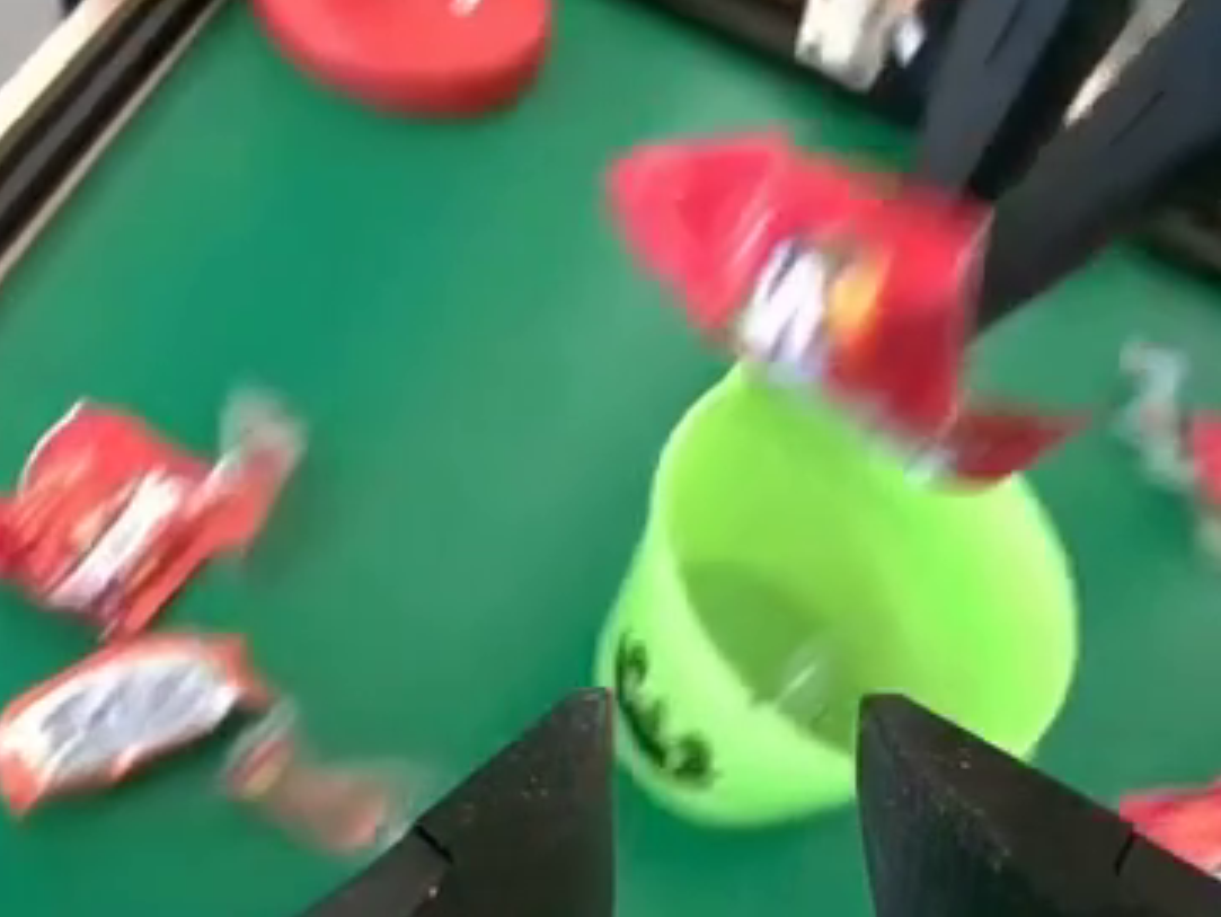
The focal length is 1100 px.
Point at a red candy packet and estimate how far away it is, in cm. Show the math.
Position in the image: (126, 509)
Opposite edges: (67, 417), (195, 566)
Size in pixels = sqrt((195 - 67)^2 + (566 - 417)^2) = 196 px
Real size ≈ 7.3 cm
Distance = focal length * real size / size in pixels = 1100 * 7.3 / 196 = 41.0 cm
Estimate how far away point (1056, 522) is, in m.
0.54
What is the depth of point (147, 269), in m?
0.44
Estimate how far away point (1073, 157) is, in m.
0.14
